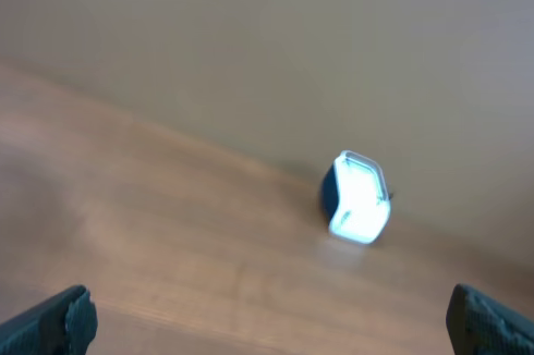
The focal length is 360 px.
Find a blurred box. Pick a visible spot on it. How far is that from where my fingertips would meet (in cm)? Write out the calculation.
Where the fingertips would meet: at (268, 305), depth: about 9.5 cm
Blurred box: at (359, 197), depth: about 54.9 cm
Ahead = object depth - fingertip depth = 54.9 - 9.5 = 45.4 cm
Right of the fingertips: about 13.5 cm
Down from the fingertips: about -0.6 cm
Straight-line distance = sqrt(ahead^2 + right^2 + down^2) = sqrt(45.4^2 + 13.5^2 + (-0.6)^2) = 47.4 cm
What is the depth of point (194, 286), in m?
0.340
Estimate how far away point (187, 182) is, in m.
0.491
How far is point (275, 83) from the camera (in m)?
0.596
